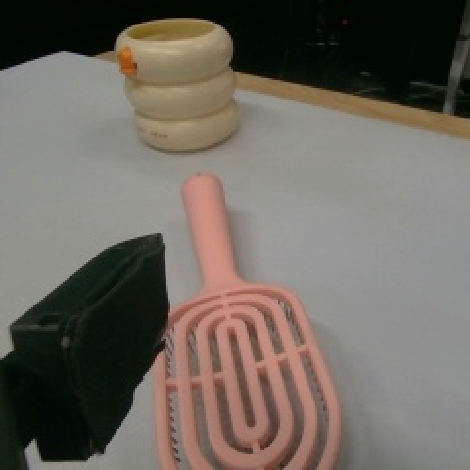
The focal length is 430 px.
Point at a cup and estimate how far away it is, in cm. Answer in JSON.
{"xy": [173, 51], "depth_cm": 34.7}
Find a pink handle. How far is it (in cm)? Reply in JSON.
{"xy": [202, 190], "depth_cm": 29.3}
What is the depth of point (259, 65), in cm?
162.3
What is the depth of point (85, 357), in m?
0.065
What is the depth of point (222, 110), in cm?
40.1
